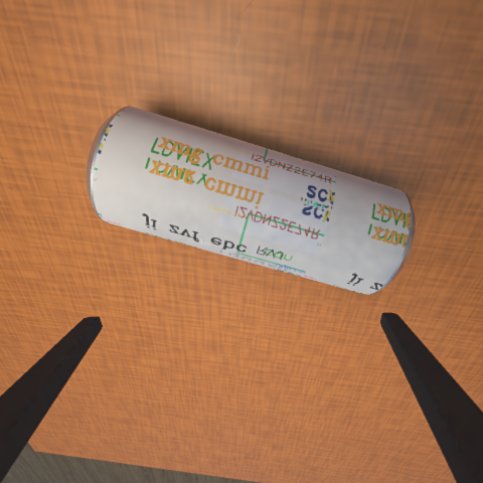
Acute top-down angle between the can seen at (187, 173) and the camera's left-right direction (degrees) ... 13
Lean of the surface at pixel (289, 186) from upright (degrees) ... 39
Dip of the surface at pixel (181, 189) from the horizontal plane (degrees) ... 23
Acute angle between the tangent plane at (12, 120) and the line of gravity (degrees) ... 90
